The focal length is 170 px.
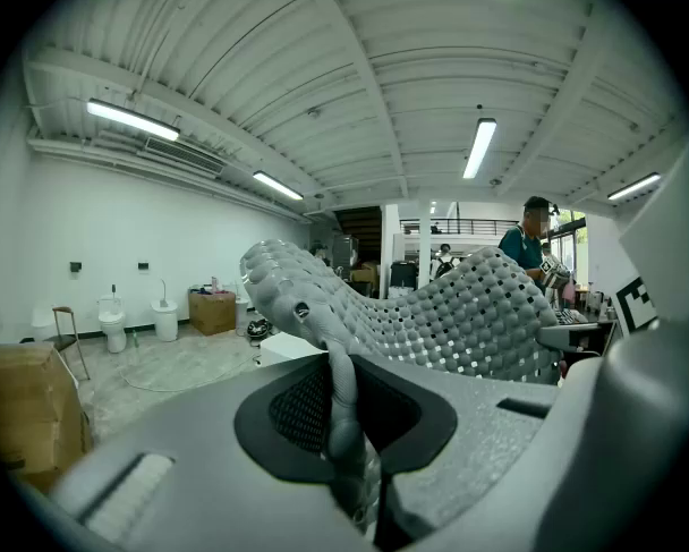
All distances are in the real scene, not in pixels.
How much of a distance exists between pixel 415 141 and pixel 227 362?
12.294 ft

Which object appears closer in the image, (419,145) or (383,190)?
(419,145)

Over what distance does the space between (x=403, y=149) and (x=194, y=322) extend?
4486 mm

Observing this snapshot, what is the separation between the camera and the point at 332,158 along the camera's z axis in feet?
7.87

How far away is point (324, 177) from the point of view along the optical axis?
3020 millimetres

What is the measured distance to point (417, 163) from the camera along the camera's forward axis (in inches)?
93.78

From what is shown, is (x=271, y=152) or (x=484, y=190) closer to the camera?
(x=271, y=152)

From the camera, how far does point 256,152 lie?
188.6 centimetres

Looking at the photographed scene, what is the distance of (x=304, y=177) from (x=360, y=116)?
1615mm

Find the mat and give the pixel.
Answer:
(457, 315)

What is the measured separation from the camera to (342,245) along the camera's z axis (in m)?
4.27

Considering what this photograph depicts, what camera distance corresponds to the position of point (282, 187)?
267.6 centimetres

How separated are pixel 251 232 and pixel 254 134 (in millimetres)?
2390

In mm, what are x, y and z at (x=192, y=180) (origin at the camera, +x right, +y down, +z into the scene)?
(-2457, -1542, 1965)

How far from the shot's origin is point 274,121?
1.54 metres

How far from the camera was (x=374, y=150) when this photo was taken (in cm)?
216.2

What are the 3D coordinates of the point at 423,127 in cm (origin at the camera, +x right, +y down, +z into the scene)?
(98.0, -182.0, 159.2)

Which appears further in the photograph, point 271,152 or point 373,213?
point 373,213
